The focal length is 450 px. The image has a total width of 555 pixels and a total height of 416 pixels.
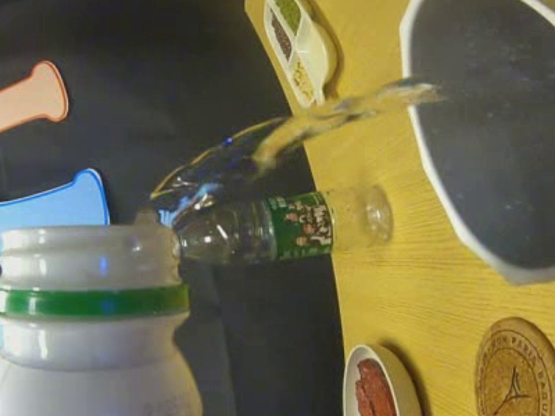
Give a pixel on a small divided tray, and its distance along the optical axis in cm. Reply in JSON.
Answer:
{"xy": [300, 39], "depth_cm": 48.1}

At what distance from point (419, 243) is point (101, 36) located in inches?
30.68

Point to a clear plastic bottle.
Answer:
(289,226)

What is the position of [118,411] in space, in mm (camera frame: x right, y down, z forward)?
(-25, 38, 63)

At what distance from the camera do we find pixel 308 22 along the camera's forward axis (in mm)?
435

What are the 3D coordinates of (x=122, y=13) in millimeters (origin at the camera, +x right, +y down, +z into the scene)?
(-259, -482, 839)

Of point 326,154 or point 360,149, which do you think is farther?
point 326,154

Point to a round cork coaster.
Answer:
(519, 391)

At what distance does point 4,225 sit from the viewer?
75.8 centimetres

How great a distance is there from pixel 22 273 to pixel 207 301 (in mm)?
684

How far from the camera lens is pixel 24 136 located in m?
0.788

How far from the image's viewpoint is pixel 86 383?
0.207ft

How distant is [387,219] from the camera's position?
0.381m

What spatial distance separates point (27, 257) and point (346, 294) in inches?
19.29

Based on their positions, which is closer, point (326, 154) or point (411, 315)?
point (411, 315)

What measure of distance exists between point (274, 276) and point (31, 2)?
0.805 metres

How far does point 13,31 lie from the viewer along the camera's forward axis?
0.798m

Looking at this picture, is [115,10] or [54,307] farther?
[115,10]

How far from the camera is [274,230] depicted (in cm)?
36.9

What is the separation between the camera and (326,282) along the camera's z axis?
747mm
